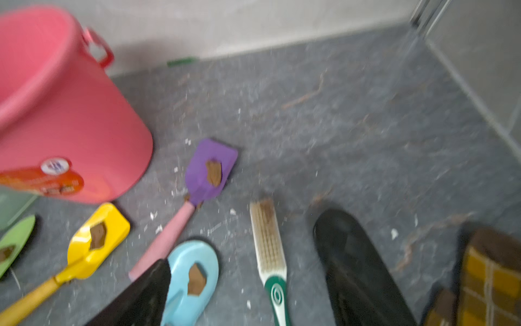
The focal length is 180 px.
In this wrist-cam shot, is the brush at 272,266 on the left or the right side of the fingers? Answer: Right
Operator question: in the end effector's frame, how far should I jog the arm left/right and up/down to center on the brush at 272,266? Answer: Right 23 millimeters, down 106 millimeters
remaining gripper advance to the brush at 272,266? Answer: 76 millimeters
